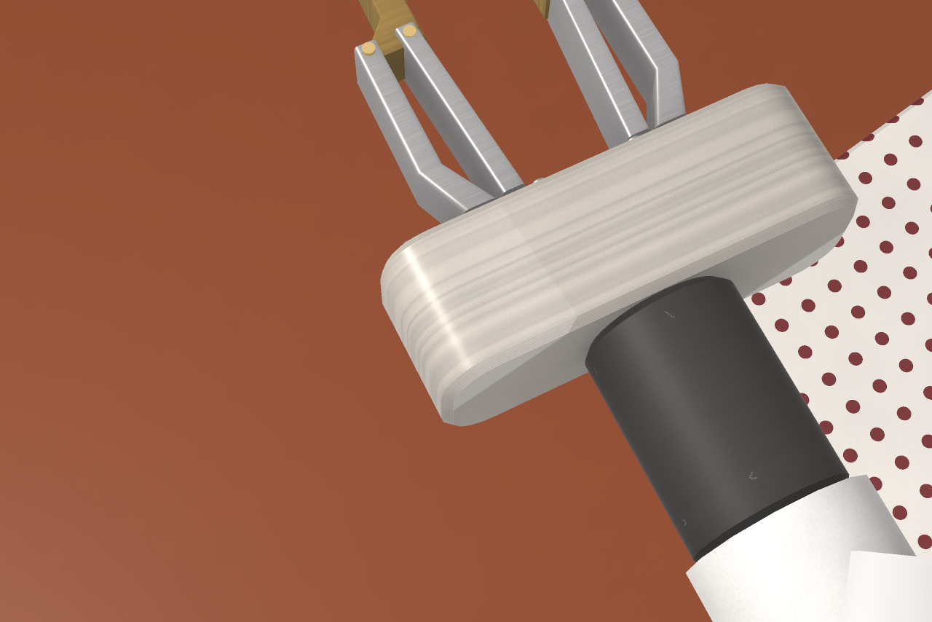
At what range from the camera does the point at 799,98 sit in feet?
5.672

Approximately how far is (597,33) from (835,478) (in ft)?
0.551

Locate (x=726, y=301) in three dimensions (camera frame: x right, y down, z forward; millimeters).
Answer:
(79, -3, 482)

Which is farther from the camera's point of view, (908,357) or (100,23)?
(100,23)

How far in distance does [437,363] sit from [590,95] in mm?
120

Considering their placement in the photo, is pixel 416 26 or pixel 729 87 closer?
pixel 416 26

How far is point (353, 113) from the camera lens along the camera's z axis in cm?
171.7

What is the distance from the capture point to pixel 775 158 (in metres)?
0.495

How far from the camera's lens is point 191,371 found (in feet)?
5.285

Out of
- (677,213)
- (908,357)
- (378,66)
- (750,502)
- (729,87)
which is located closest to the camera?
(750,502)

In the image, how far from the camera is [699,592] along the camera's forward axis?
470 millimetres

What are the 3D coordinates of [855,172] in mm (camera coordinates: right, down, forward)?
(162, -58, 657)

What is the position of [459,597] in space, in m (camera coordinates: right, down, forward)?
(-0.006, 0.277, 1.532)

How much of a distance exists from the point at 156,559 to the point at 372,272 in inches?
14.39

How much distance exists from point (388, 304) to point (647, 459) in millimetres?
95

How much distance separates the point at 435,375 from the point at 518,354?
27 millimetres

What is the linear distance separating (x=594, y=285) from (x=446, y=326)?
4.6 cm

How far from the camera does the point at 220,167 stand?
1.692m

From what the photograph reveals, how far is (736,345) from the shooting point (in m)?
0.474

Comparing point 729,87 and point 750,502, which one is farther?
point 729,87

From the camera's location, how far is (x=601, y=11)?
1.795 ft

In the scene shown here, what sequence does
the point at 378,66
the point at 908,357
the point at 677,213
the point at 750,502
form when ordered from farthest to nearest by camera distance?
1. the point at 908,357
2. the point at 378,66
3. the point at 677,213
4. the point at 750,502

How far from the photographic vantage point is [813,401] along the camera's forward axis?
2.038 feet
